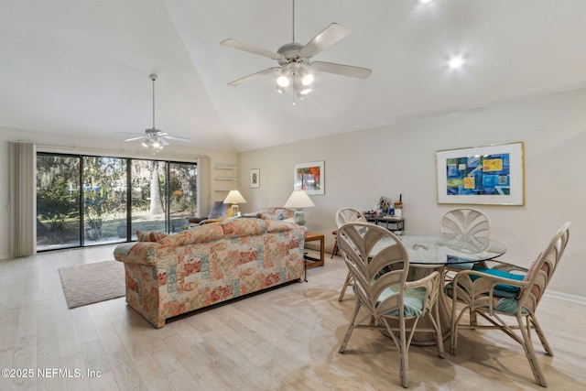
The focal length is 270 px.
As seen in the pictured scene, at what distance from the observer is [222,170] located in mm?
7668

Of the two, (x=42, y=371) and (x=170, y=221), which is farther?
(x=170, y=221)

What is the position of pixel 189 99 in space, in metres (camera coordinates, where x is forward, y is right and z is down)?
(5.34, -2.04, -1.90)

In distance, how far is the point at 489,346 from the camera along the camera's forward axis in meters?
2.13

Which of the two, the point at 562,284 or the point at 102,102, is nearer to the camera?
the point at 562,284

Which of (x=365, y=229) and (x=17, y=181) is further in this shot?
(x=17, y=181)

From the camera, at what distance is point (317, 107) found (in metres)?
4.70

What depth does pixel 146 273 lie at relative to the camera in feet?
8.30

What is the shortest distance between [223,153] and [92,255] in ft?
12.8

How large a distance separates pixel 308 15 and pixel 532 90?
2.72 m

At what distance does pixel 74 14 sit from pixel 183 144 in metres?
3.64

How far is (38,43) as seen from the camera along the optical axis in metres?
3.55

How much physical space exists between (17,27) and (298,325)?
4.78m

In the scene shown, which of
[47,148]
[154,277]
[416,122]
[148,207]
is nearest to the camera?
[154,277]

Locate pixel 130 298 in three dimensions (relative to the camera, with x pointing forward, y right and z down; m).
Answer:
(2.87, -1.73, 1.10)

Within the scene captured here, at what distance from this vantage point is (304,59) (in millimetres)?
2238

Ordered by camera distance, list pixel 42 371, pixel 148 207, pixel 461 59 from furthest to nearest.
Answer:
pixel 148 207
pixel 461 59
pixel 42 371

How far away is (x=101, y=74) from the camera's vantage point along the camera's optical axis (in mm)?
4246

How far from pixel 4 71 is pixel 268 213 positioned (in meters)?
4.65

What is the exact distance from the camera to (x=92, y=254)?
525cm

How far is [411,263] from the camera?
6.11 feet

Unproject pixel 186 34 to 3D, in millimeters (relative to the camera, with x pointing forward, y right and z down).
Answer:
(3992, -1575, -2380)

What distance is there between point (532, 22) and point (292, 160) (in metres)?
4.40
